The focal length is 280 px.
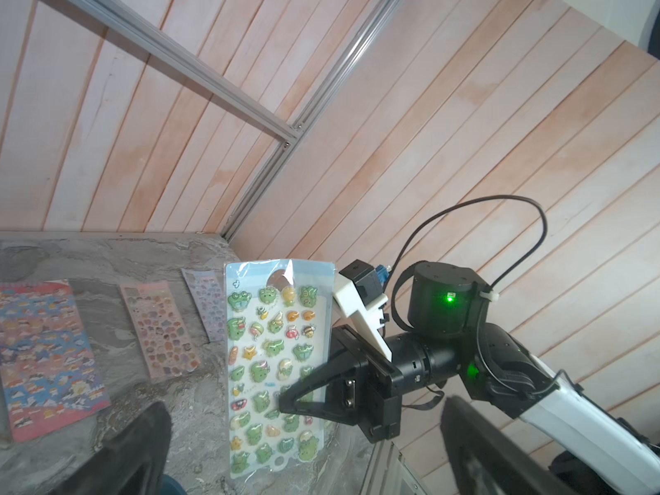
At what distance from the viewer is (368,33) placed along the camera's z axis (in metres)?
0.720

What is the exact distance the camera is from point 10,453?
0.265m

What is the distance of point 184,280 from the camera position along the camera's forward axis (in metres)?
0.613

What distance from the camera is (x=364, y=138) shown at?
0.762 m

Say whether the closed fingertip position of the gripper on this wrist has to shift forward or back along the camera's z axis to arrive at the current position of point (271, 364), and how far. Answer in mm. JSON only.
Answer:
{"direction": "forward", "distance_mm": 137}

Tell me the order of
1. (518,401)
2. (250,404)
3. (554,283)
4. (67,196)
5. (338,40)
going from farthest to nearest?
(338,40) → (554,283) → (67,196) → (518,401) → (250,404)

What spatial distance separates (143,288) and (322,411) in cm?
46.0

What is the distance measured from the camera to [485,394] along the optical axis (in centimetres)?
28.8

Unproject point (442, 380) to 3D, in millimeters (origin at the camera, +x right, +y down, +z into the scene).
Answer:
(119, 133, 304)

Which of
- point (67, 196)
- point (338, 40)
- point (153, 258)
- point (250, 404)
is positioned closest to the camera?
point (250, 404)

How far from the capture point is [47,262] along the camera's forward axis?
42.4cm

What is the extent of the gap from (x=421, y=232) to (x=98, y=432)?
2.328 feet

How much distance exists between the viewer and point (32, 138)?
15.04 inches

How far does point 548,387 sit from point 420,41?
72.8cm

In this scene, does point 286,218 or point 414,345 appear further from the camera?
point 286,218

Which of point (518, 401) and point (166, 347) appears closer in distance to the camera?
point (518, 401)

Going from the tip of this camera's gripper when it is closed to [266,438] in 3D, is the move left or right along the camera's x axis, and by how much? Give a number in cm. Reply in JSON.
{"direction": "left", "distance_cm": 4.9}

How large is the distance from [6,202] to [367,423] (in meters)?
0.614

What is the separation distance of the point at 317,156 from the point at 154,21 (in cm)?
46.7

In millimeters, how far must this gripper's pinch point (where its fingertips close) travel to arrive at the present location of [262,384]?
157

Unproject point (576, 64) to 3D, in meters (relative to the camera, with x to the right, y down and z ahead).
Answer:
(0.493, -0.345, 0.611)

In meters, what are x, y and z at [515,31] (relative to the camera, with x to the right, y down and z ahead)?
(0.395, -0.436, 0.642)

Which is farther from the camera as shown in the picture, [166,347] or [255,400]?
[166,347]

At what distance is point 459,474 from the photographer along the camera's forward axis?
8.7cm

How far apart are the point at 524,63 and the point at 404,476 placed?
928mm

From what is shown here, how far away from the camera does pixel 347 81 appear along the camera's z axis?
2.516 feet

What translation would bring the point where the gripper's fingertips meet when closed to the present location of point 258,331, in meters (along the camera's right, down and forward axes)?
(-0.050, 0.011, 0.125)
